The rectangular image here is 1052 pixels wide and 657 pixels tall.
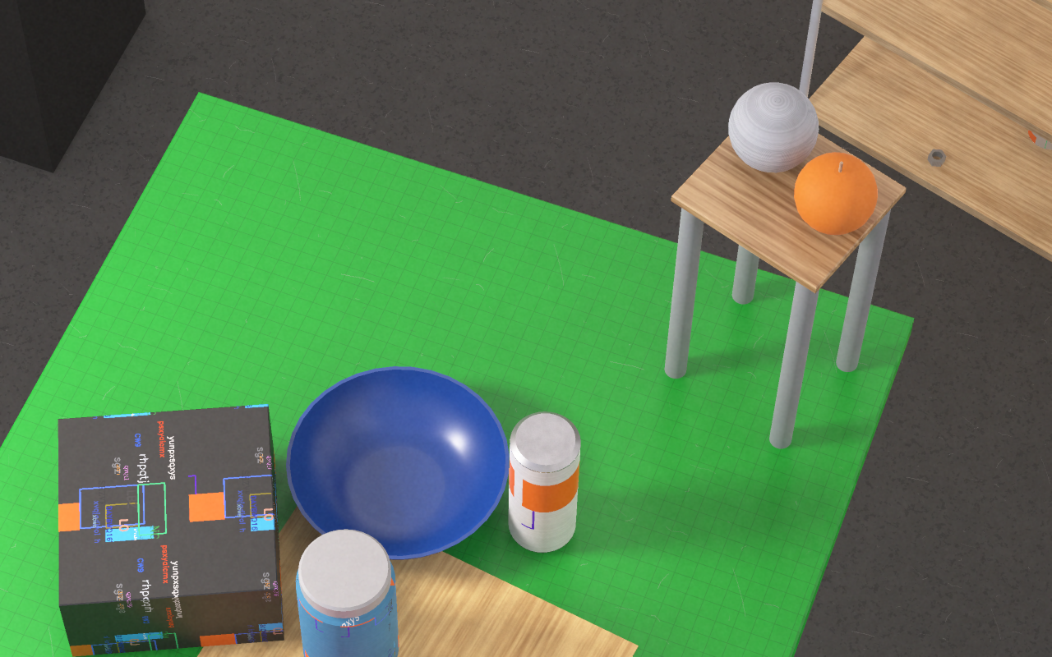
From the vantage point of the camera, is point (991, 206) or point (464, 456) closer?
point (464, 456)

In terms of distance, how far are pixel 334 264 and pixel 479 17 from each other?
1.352 metres

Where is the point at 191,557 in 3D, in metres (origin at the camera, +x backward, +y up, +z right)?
(-2.110, -0.171, -0.249)

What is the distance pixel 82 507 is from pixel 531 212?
48.6 centimetres

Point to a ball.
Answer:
(773,127)

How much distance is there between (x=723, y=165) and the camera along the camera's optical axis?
2.117 meters

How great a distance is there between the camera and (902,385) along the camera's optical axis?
11.046ft

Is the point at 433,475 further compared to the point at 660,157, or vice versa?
the point at 660,157

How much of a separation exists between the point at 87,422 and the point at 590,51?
5.185 feet

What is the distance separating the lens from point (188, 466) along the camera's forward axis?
215.2 cm

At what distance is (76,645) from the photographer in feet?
7.029

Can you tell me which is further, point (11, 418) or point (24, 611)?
point (11, 418)

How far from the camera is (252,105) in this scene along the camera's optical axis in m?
3.579

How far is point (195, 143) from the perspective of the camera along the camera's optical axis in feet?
7.956

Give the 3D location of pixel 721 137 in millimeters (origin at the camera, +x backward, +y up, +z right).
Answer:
(-3562, 241, 246)

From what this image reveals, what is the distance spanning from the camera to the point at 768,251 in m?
2.075

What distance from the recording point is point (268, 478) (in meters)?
2.148

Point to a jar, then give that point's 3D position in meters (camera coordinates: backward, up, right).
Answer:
[347,597], at (-2.041, -0.194, -0.129)
